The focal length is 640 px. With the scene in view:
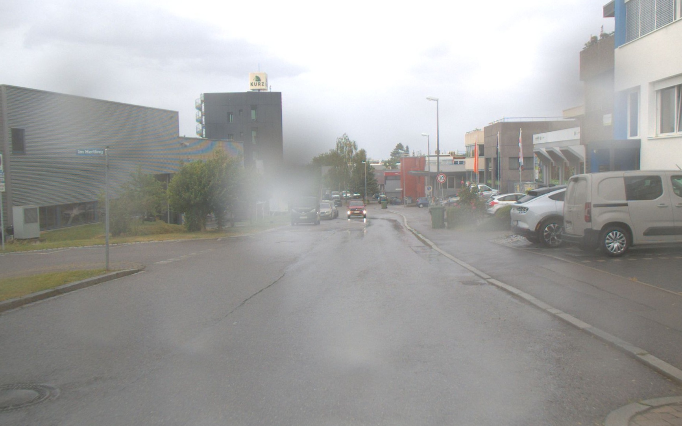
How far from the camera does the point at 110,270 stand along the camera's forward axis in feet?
45.0

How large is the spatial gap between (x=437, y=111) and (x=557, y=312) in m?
33.9

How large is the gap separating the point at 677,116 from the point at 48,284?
57.8ft

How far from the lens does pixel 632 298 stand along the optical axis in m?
8.82

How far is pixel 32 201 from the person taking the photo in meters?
38.4

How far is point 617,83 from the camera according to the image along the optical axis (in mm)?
22785

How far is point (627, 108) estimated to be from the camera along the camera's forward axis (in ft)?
74.0

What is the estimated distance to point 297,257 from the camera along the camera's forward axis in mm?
17153

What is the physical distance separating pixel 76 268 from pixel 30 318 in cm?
716

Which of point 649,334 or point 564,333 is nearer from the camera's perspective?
point 649,334

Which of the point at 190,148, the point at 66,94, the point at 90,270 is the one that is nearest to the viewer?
the point at 90,270

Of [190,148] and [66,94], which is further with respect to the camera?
[190,148]

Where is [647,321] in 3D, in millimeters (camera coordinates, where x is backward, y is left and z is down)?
(-7390, -3606, 1216)

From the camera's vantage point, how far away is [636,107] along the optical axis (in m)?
22.5

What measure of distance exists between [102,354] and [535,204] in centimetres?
1276

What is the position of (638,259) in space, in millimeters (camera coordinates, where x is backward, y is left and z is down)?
(-12650, -5994, 902)

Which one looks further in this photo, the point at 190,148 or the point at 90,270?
the point at 190,148

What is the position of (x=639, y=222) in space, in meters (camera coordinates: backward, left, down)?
(-13.45, -6.41, 0.19)

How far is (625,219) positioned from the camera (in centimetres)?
1344

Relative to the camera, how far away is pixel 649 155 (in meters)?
20.3

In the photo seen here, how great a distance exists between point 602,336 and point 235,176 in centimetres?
2575

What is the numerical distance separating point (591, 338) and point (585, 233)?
24.2ft

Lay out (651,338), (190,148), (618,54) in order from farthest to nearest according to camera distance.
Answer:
(190,148), (618,54), (651,338)
